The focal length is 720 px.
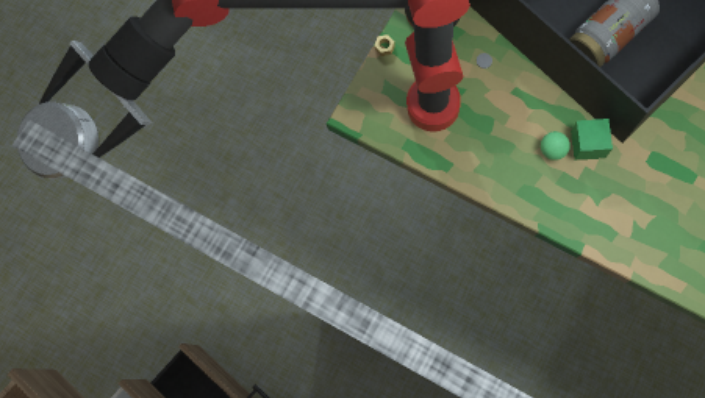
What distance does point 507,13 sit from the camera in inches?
38.59

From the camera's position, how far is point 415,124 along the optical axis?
101.9cm

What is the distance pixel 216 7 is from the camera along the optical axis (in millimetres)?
779

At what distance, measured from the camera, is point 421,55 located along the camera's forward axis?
825 millimetres

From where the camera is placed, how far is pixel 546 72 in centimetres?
101.7

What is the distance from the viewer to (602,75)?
2.929 ft

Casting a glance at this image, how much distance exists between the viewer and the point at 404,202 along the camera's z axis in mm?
1880

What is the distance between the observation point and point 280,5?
0.752 meters

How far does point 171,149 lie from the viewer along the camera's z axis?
198.3 cm
